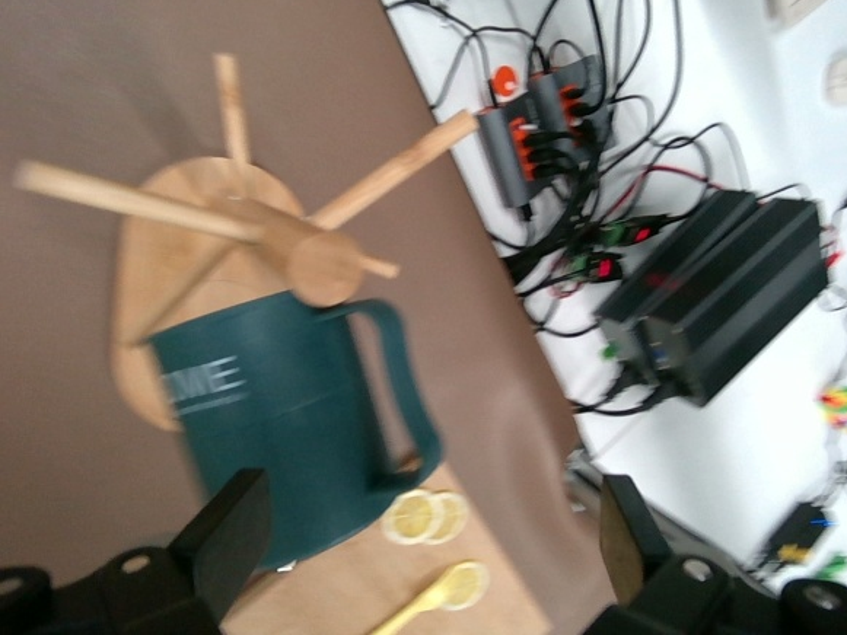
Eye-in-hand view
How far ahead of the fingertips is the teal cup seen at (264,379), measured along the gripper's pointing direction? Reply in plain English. Around 20 mm to go.
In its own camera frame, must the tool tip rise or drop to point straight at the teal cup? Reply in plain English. It has to go up to point at the teal cup.
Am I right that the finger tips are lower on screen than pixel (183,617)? No.
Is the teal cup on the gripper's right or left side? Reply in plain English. Going by the photo, left.
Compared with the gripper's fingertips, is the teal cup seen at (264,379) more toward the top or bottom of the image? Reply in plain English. The teal cup seen at (264,379) is closer to the top edge than the gripper's fingertips.
